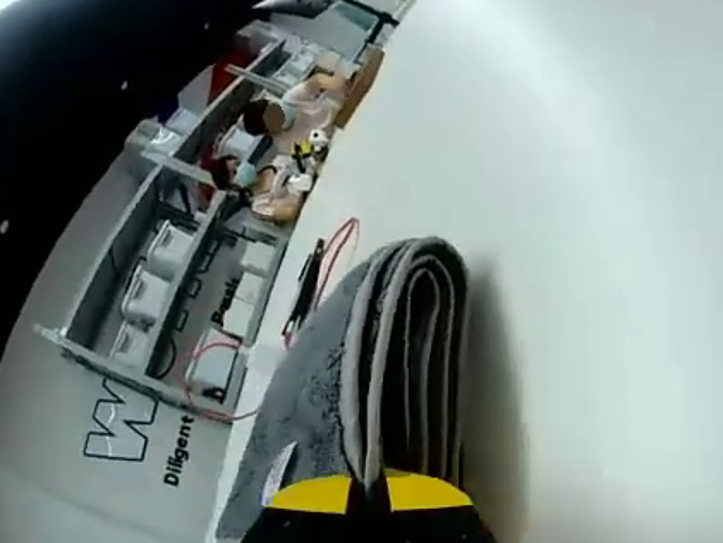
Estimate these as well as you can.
### I need to know: is the point at column 461, row 186 nearer the camera than the point at column 637, row 394 is? Answer yes or no.
No.

### I need to know: is the point at column 201, row 511 nearer the camera than the point at column 416, row 136 is? Answer yes or no.
No.

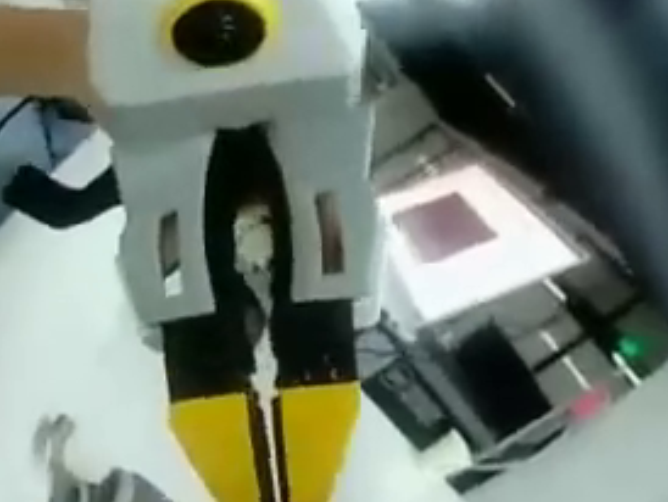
### I need to know: is the point at column 230, row 444 nearer the camera than the point at column 474, row 281 is? Answer yes or no.
Yes.

### I need to know: is the point at column 154, row 332 nearer the camera than the point at column 552, row 437 is? Answer yes or no.
Yes.

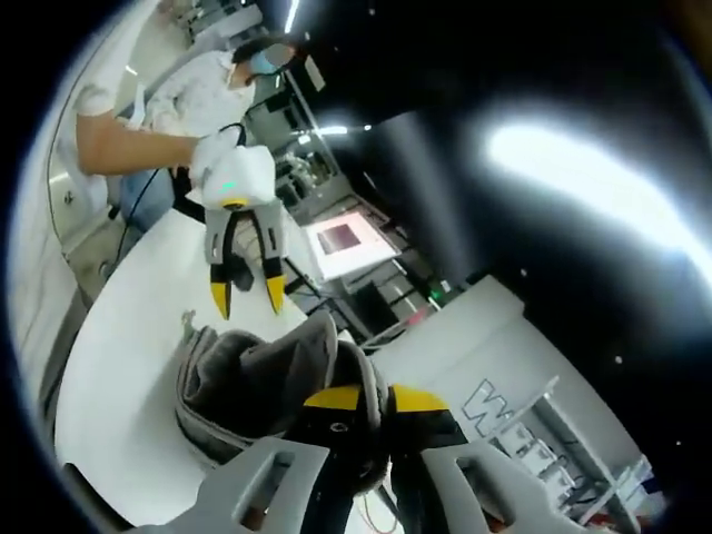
### I need to know: is the point at column 184, row 282 nearer the camera than the point at column 398, row 373 is? Answer yes or no.
Yes.

### I need to know: is the point at column 510, row 339 nearer the camera than the point at column 304, row 450 is? Answer yes or no.
No.

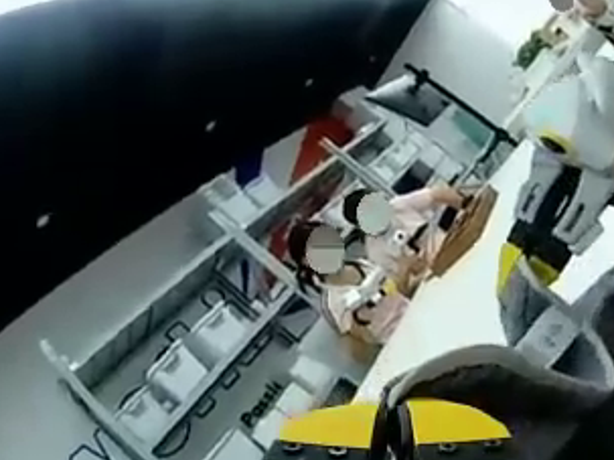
### I need to know: is the point at column 469, row 442 nearer the camera than the point at column 284, row 272 is? Answer yes or no.
Yes.

### I need to know: is the point at column 586, row 179 nearer the camera than the point at column 341, row 452 is? Answer yes or no.
No.

